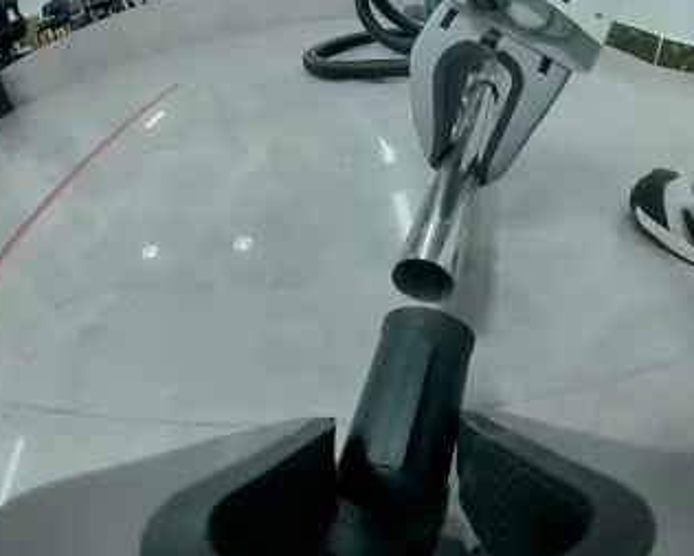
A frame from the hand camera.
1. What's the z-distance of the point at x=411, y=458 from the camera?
0.094 m
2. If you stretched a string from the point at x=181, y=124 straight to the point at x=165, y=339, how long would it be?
0.481 m
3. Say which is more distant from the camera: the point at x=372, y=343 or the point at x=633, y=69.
the point at x=633, y=69
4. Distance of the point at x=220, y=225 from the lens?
0.313 m
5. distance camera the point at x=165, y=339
0.230 m
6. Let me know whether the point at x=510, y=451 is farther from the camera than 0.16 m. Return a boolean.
false
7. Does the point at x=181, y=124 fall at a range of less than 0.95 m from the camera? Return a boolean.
true
